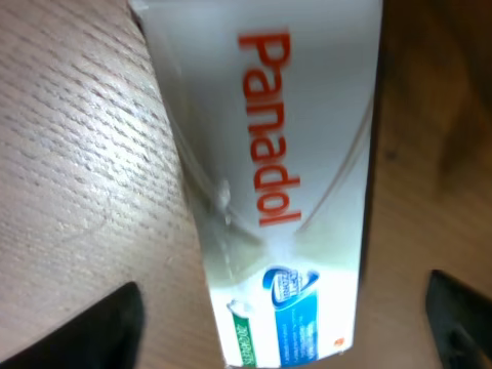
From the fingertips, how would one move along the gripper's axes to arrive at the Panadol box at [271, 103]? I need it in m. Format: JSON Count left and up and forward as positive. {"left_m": 0.001, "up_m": 0.055, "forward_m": 0.009}
